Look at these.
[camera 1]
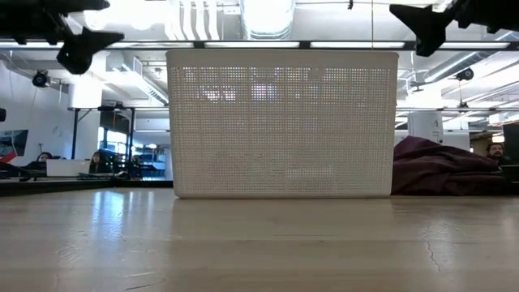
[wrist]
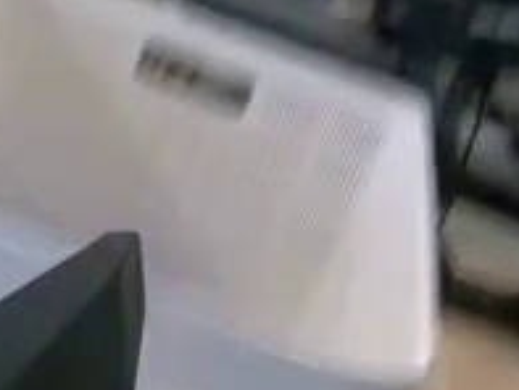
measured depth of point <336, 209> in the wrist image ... 55.9 cm.
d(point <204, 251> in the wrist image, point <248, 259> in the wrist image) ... 3.1 cm.
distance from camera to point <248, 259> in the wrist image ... 57.9 cm.
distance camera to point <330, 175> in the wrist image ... 55.4 cm.
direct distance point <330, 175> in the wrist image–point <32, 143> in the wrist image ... 20.5 cm.
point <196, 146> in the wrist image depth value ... 56.8 cm.
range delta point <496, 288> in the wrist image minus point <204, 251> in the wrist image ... 8.9 cm.
